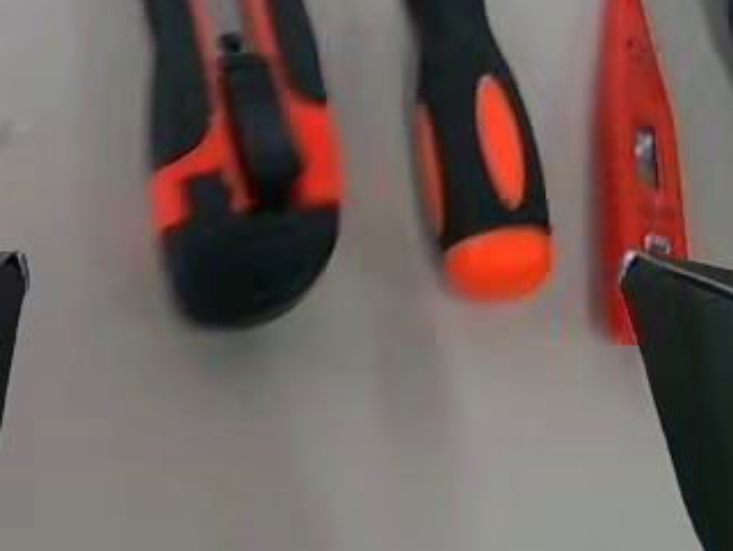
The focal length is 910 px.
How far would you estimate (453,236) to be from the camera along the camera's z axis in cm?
20.2

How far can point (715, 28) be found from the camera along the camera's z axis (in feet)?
0.826

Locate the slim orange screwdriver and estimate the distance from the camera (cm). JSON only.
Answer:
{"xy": [640, 156], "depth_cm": 21.8}

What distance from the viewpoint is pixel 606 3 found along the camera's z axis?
0.243 m

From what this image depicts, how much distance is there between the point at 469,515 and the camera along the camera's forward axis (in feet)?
0.608

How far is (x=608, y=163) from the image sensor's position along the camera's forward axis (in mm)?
220

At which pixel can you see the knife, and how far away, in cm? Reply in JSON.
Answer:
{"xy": [227, 133], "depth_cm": 18.3}

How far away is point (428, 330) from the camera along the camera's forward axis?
19.8 cm

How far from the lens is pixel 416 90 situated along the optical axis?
217 mm

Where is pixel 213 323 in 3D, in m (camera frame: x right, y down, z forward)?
(-0.031, 0.010, 0.182)

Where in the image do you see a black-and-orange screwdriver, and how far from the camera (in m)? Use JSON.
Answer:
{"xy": [464, 133], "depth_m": 0.206}

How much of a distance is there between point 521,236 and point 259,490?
7.8 centimetres

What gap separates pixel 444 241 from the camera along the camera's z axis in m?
0.203

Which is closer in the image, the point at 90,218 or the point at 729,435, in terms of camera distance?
the point at 729,435

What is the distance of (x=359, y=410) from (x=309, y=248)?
0.114 feet

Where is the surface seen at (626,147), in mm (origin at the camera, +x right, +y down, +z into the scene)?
(60, -30, 218)

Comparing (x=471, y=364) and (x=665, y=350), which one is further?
(x=471, y=364)
